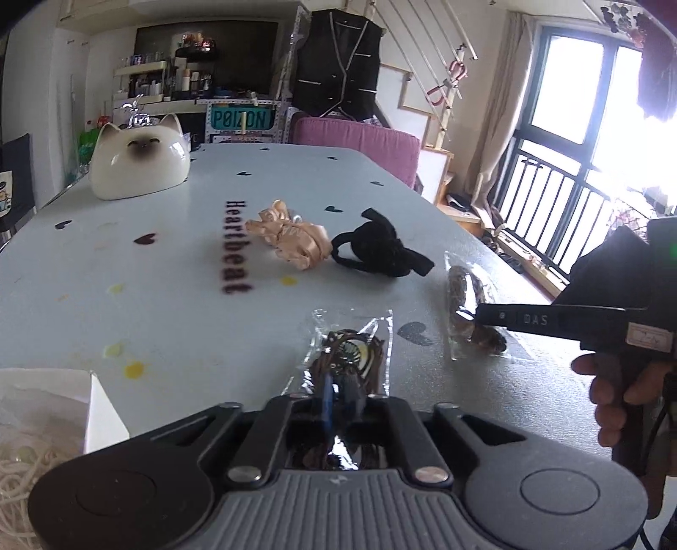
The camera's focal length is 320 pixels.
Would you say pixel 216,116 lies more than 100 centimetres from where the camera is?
Yes.
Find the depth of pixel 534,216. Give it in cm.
About 220 centimetres from the camera.
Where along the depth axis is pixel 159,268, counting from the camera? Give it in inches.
About 10 inches from the camera.
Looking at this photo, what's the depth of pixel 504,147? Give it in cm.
Depth: 217 centimetres.
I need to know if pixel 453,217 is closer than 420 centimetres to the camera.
Yes.
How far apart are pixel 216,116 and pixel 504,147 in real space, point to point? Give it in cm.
Looks like 225 centimetres.
